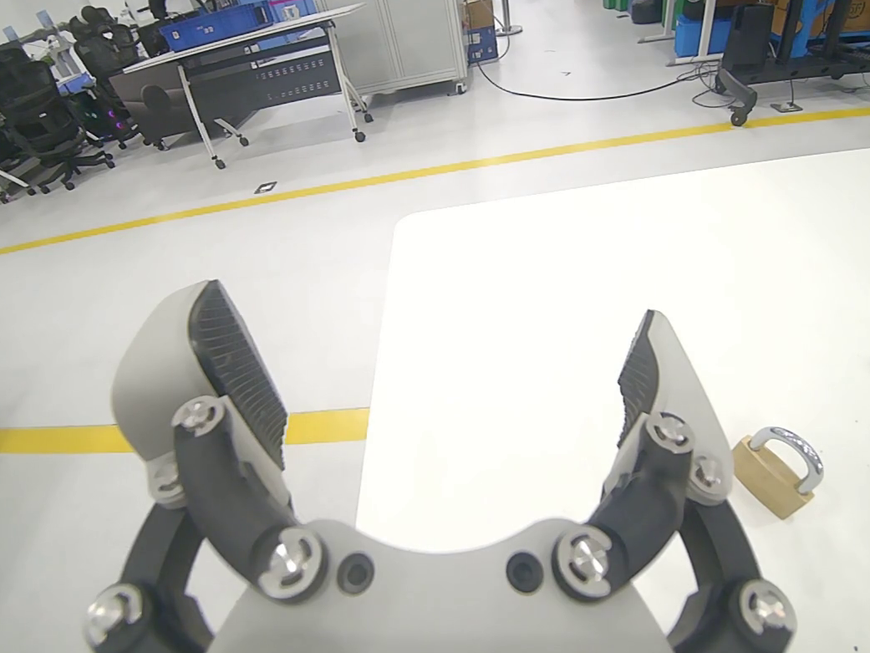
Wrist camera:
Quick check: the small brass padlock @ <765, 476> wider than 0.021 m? Yes.
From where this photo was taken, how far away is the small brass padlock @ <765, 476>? About 0.227 m.
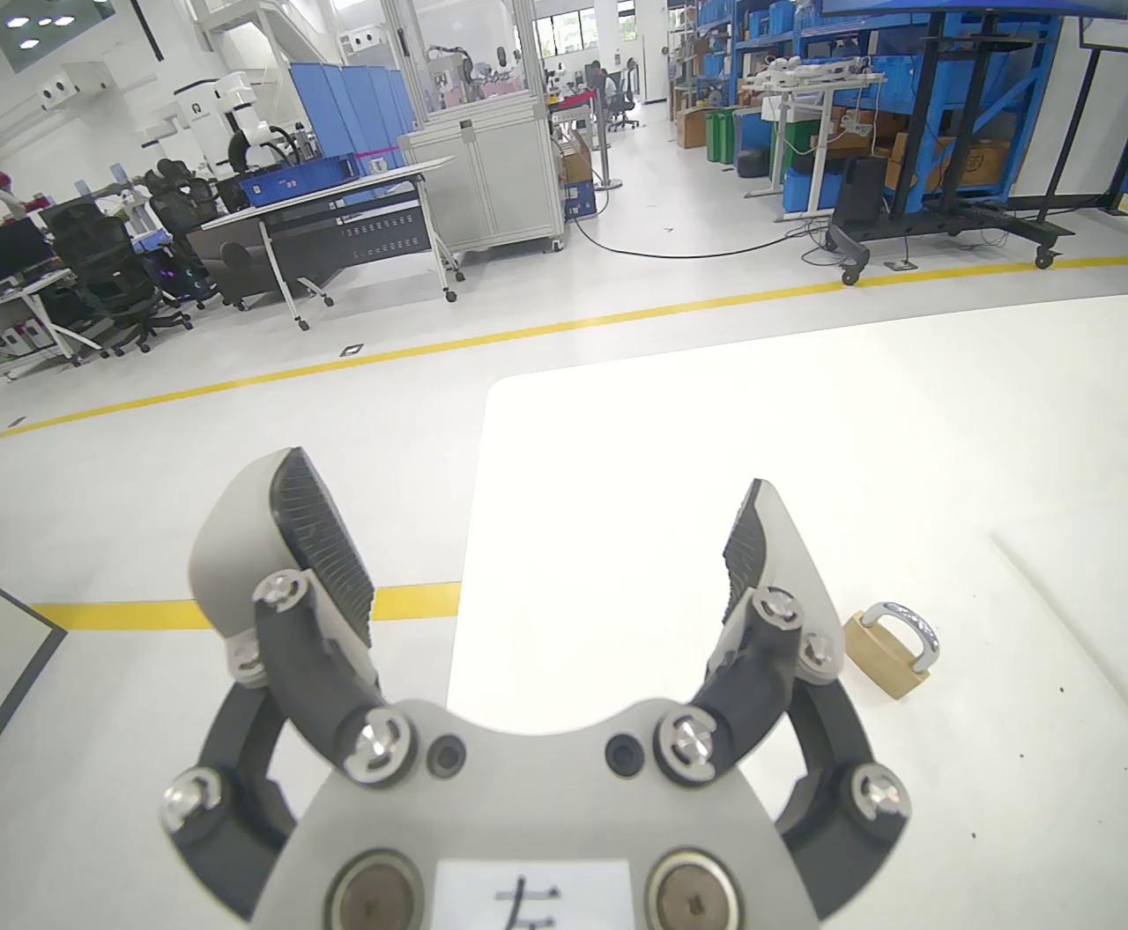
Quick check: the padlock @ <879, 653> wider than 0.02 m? Yes.
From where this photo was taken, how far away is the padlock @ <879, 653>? About 0.227 m.
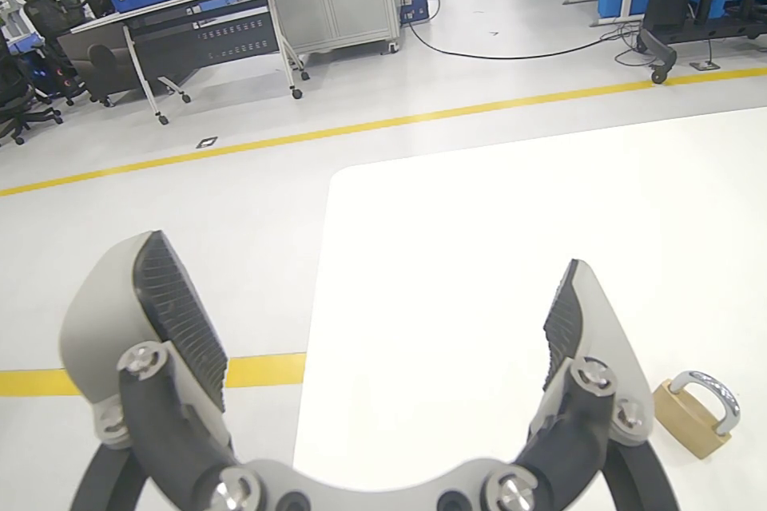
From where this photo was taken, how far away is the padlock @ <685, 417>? About 0.226 m.
